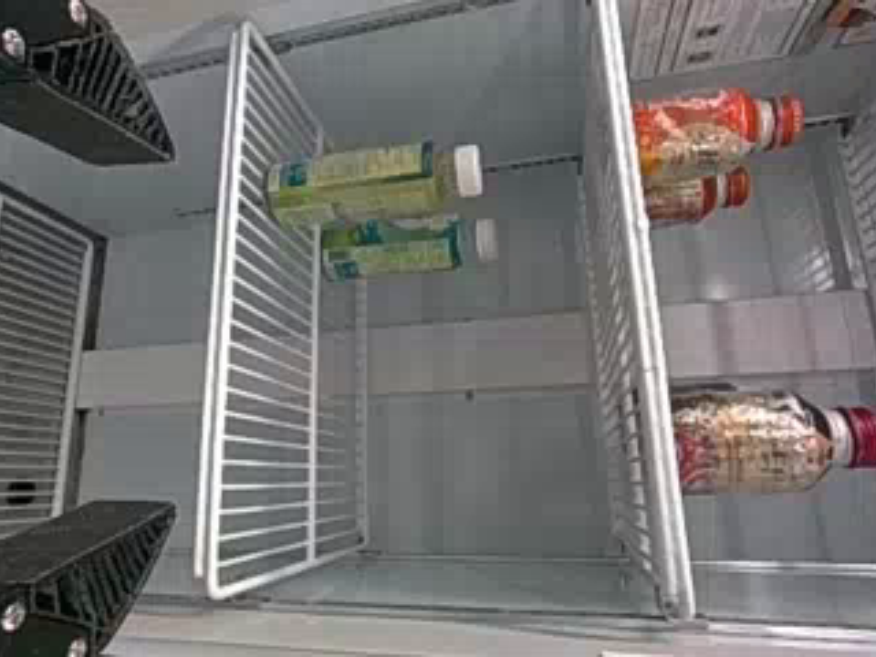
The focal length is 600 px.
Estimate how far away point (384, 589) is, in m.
0.470
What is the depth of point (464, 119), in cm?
64.7
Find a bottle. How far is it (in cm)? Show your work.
Position in the image: (379, 184)
Endpoints: (270, 196), (480, 172)
Size in pixels = √((480 - 270)² + (196 - 172)²) = 211 px
Real size ≈ 17.4 cm
Distance = focal length × real size / size in pixels = 600 × 17.4 / 211 = 49.5 cm
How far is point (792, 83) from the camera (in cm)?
59.0
